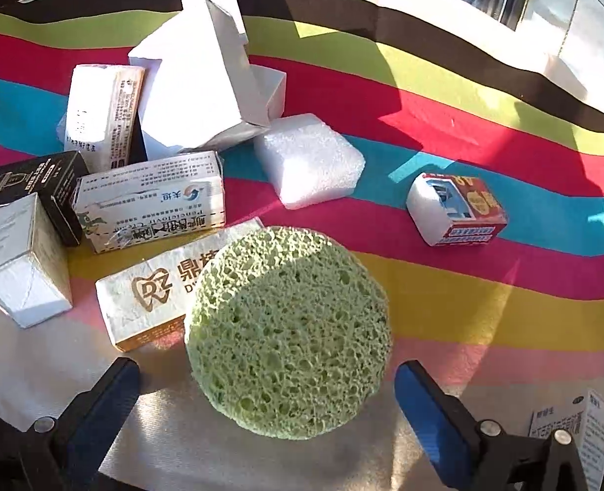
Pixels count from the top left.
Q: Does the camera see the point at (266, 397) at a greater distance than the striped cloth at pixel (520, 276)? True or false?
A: false
